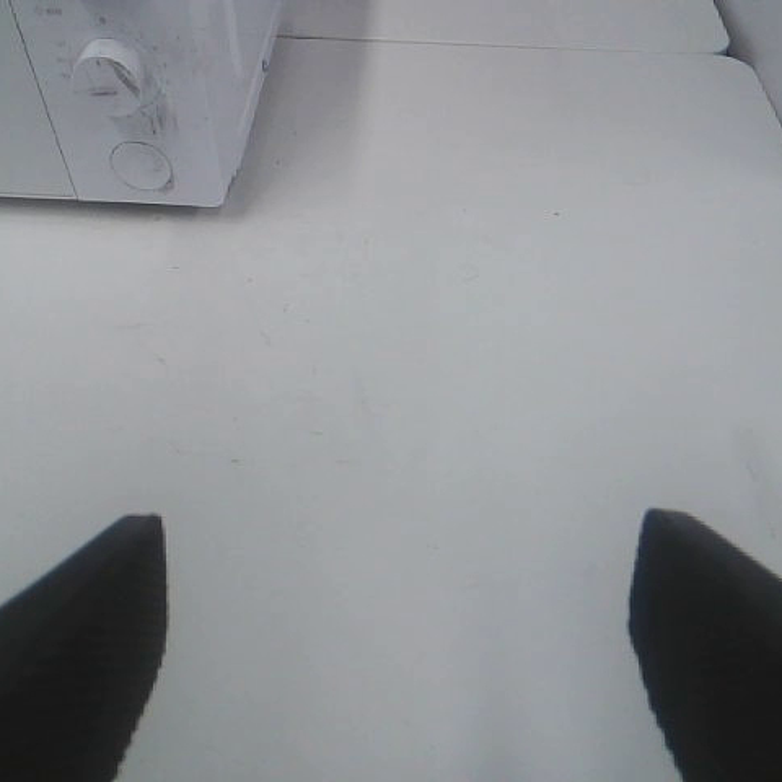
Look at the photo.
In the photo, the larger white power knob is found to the left of the gripper.
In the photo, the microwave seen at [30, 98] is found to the left of the gripper.
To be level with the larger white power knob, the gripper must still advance 35.8 centimeters.
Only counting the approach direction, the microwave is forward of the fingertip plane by 38.9 centimeters.
